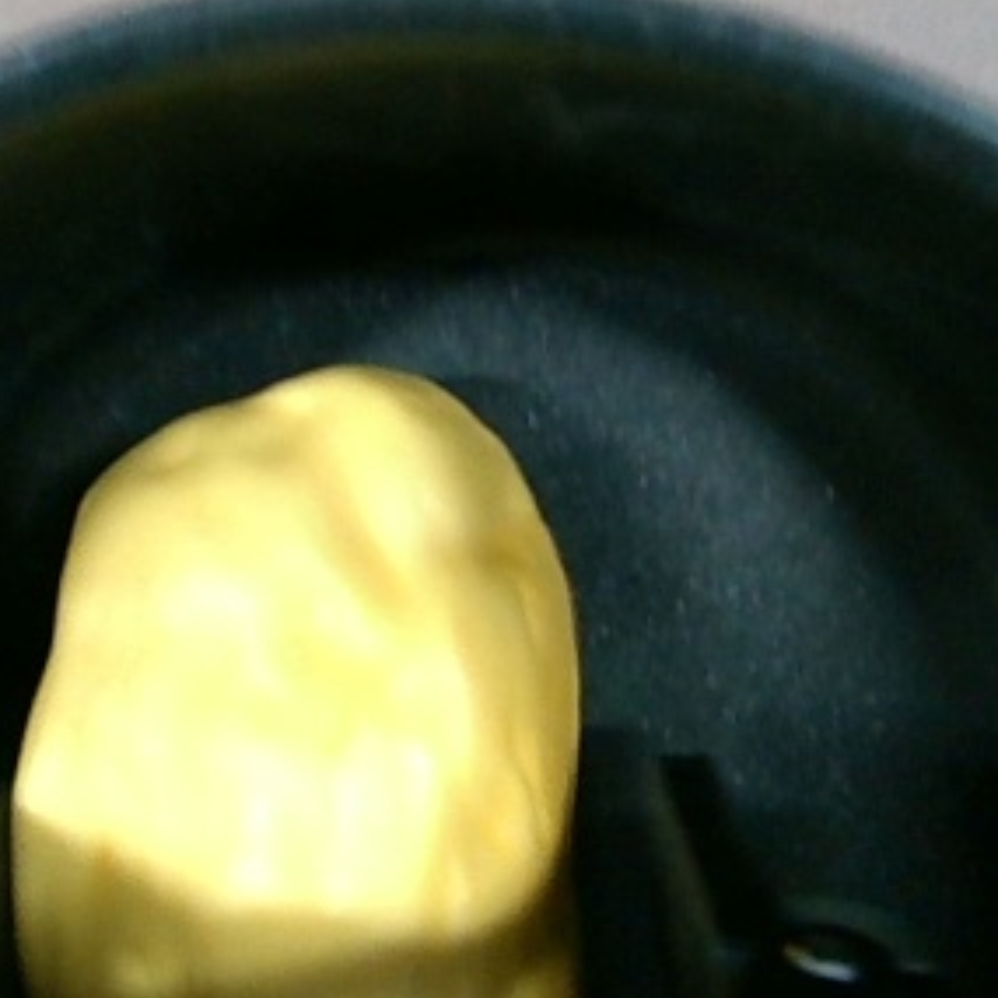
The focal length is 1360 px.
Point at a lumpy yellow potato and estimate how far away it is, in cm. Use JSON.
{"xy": [299, 765], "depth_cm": 12.5}
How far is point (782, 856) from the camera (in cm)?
16.6
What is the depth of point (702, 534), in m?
0.169
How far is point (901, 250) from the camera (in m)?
0.120
